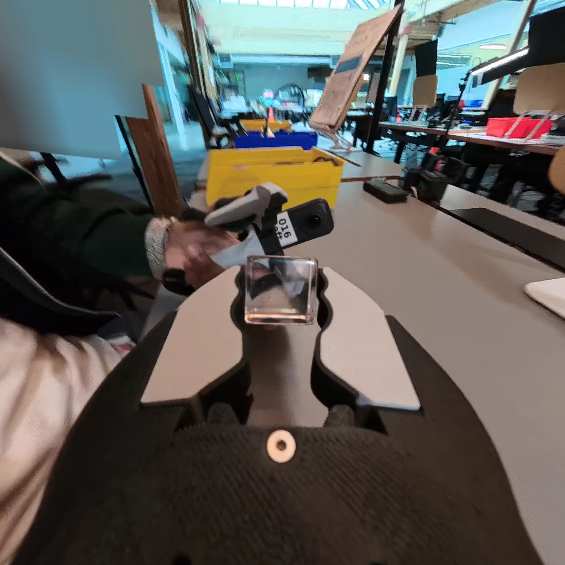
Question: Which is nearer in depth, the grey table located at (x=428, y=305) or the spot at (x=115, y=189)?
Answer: The grey table located at (x=428, y=305).

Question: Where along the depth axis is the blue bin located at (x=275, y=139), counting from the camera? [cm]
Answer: Roughly 78.9 centimeters.

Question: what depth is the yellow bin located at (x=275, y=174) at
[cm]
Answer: Roughly 46.6 centimeters.

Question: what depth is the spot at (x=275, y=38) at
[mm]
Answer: Roughly 4969 millimeters.

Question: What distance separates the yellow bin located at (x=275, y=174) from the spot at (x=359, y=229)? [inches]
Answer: Roughly 7.9 inches.

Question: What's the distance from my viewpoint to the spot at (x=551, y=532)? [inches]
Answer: Roughly 5.5 inches.

